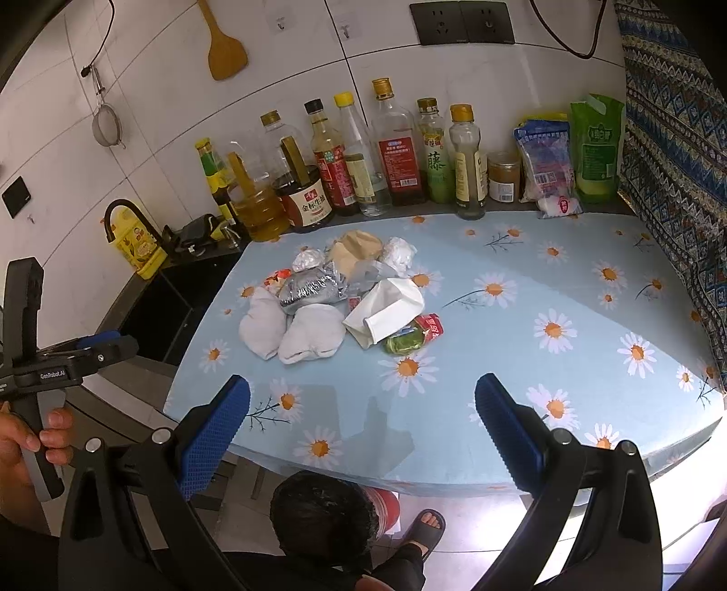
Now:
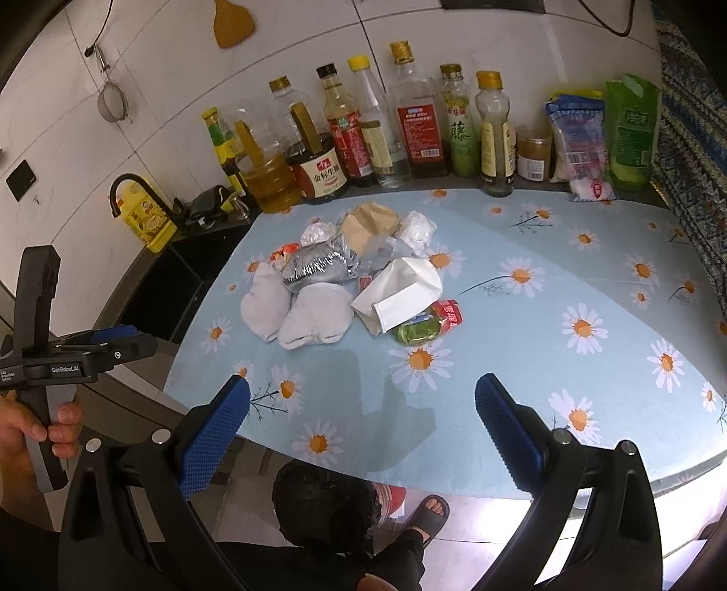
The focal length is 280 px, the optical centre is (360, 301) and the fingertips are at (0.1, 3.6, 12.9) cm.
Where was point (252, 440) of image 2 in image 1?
[254, 451]
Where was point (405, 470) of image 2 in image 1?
[400, 466]
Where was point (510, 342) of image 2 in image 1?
[487, 347]
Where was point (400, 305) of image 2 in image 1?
[388, 318]
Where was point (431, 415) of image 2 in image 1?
[421, 416]
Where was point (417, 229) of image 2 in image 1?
[399, 253]
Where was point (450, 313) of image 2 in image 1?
[431, 324]
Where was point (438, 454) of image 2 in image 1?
[430, 449]
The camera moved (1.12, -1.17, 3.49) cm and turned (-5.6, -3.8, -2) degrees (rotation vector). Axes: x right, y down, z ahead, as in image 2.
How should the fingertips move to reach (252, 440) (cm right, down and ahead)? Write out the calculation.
Same point in image 1: (254, 451)
Lens distortion: too large to triangulate
Estimated depth ≈ 27.0 cm
Right of the camera ≈ -12.1 cm
Down from the camera ≈ 15.6 cm
From the fingertips = (right, down, depth) - fingertips = (-12.1, 15.6, 27.0) - (0.1, 3.6, 12.9) = (-12.2, 12.0, 14.1) cm
Between the fingers? no
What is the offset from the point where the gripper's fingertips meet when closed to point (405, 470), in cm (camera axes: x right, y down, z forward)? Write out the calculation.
Same point in image 1: (400, 466)
Lens distortion: significant, but it mostly cancels in the depth
With the camera's turn undone = (400, 466) rotated by (5.6, 3.8, 2) degrees = (412, 434)
Shift in y = 434 - 470 = -36 px
Pixels from centre = 434 - 301 = 133 px
Depth = (focal length · move down - pixels from centre · move ahead) / shift = (280 · (-1.17) - 133 · 3.49) / (-36) = (-327.6 - 464.17) / (-36) = -791.77 / (-36) = 22.0 cm
Right of the camera ≈ 4.2 cm
Down from the camera ≈ 15.5 cm
From the fingertips = (right, down, depth) - fingertips = (4.2, 15.5, 22.0) - (0.1, 3.6, 12.9) = (4.1, 11.9, 9.1) cm
Between the fingers? no
